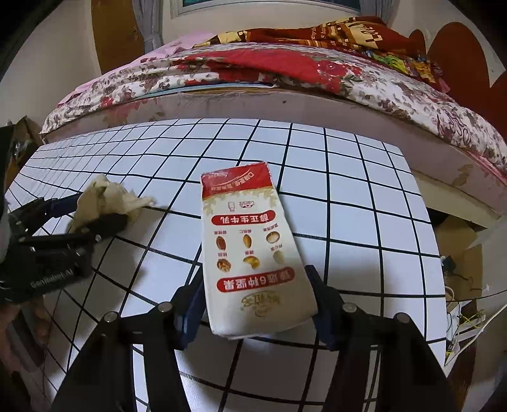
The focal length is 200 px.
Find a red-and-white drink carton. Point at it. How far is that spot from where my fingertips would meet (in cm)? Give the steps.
Where the fingertips would meet: at (256, 271), depth ≈ 12.9 cm
Red-and-white drink carton: at (250, 234), depth ≈ 10.7 cm
Forward = object depth − fingertip depth = 10.7 − 12.9 = -2.2 cm
Right of the fingertips ≈ -0.4 cm
Down from the fingertips ≈ -2.7 cm
Straight-line distance = √(forward² + right² + down²) = √((-2.2)² + (-0.4)² + (-2.7)²) = 3.5 cm
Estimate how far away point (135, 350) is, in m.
0.092
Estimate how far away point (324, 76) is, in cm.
23.1
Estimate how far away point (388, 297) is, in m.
0.107
